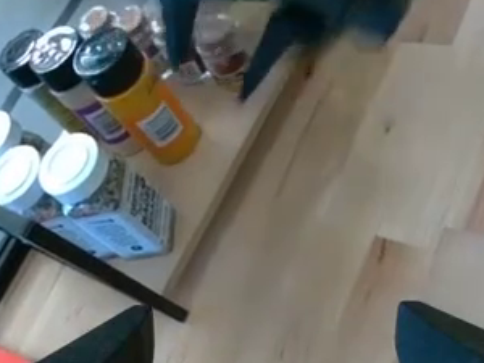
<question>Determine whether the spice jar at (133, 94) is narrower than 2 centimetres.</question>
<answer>no</answer>
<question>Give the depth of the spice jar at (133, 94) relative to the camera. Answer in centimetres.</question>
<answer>36.6 centimetres</answer>
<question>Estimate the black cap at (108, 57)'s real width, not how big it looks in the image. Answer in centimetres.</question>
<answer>4.0 centimetres</answer>
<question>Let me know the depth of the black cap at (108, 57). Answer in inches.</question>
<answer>13.8 inches</answer>
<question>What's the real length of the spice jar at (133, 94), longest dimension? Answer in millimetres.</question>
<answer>115 millimetres</answer>
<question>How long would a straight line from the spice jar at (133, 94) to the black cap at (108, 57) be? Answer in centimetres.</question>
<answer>2.9 centimetres</answer>
